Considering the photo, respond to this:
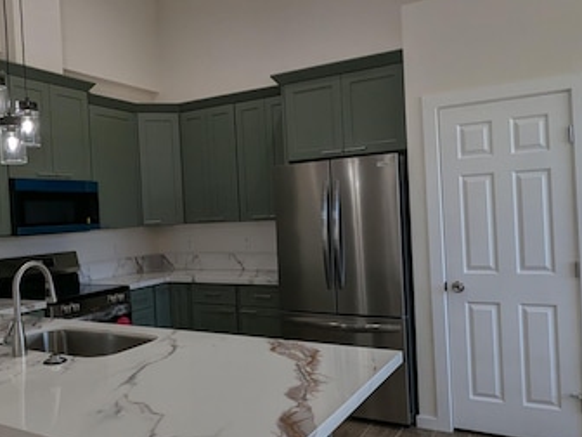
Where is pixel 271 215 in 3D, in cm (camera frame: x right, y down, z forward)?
(-18, -2, 453)

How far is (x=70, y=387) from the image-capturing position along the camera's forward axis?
1508 millimetres

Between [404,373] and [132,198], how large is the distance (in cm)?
269

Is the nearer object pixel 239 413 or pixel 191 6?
pixel 239 413

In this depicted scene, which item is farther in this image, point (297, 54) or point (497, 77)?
point (297, 54)

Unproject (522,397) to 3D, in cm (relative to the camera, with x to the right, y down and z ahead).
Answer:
(139, 108, 324)

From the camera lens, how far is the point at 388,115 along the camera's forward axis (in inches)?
146

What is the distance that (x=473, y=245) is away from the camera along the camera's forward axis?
3.34 m

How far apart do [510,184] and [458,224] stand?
0.39 metres

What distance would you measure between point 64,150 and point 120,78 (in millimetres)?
1179

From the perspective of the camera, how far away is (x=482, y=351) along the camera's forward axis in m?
3.34

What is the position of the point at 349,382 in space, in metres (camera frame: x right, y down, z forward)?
(0.16, 0.47, 1.51)

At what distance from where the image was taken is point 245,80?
16.1 ft

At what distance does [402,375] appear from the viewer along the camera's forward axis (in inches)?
137

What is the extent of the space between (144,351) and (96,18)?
3622 mm

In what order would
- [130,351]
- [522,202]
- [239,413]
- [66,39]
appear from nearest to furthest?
[239,413] < [130,351] < [522,202] < [66,39]

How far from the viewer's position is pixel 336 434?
340 centimetres

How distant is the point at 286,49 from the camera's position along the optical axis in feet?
15.6

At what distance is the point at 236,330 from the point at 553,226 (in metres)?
2.50

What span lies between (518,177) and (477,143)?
320 mm

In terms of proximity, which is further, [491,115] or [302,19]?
[302,19]

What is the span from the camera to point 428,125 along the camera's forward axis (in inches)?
134

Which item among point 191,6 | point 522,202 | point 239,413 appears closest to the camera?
point 239,413
